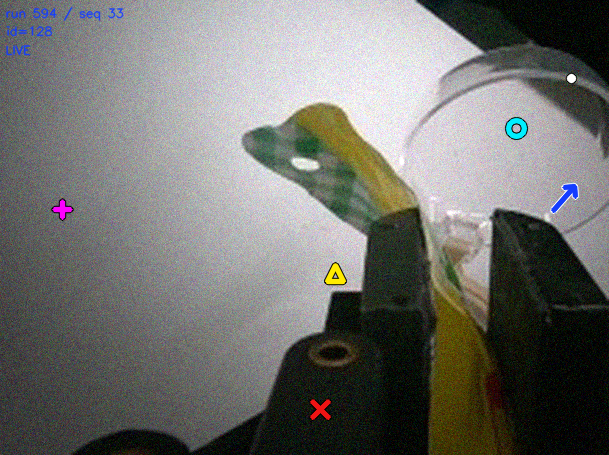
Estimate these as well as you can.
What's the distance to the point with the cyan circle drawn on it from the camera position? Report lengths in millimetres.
205 mm.
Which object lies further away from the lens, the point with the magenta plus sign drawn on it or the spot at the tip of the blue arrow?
The point with the magenta plus sign drawn on it.
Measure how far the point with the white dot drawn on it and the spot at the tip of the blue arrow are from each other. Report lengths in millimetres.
53 mm.
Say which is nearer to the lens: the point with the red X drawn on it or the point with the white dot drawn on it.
The point with the red X drawn on it.
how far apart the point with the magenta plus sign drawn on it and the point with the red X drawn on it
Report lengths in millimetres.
278 mm.
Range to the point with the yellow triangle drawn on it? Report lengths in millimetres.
332 mm.
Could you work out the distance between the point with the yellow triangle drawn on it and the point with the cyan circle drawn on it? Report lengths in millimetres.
151 mm.
